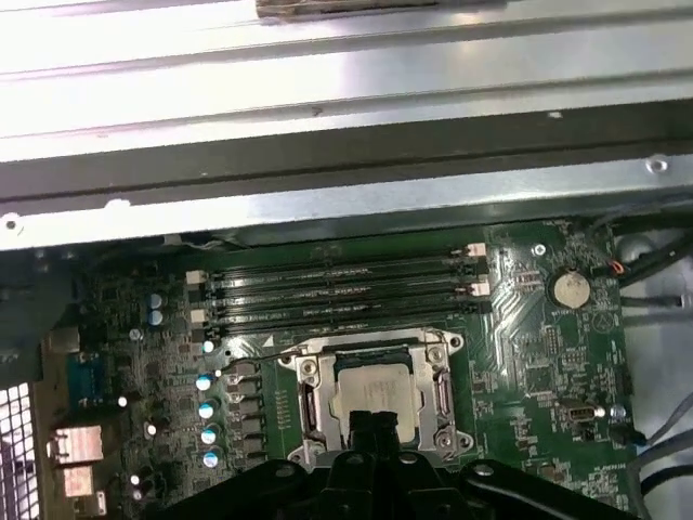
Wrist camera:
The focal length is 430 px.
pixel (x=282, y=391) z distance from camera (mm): 237
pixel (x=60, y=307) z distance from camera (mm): 187
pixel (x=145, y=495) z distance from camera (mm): 230
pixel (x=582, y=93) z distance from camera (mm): 270
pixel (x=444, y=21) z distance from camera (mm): 268
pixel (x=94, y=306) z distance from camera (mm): 237
